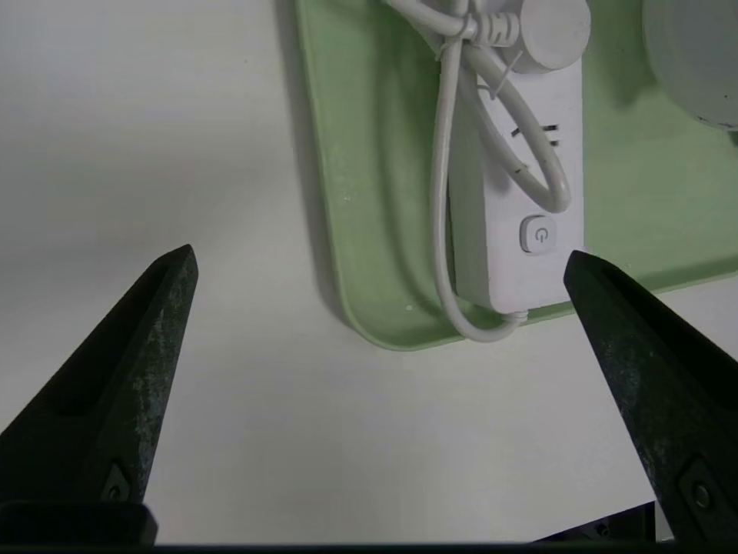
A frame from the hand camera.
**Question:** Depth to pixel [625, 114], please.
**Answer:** 10.0 in

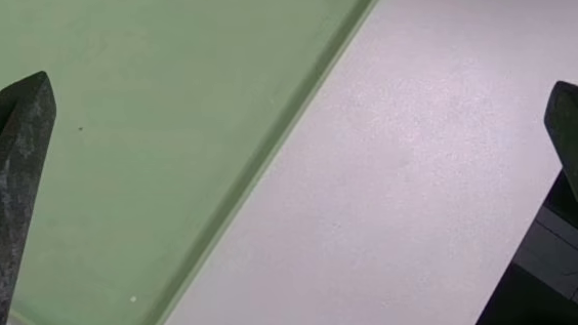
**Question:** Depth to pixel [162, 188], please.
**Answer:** 13.0 in

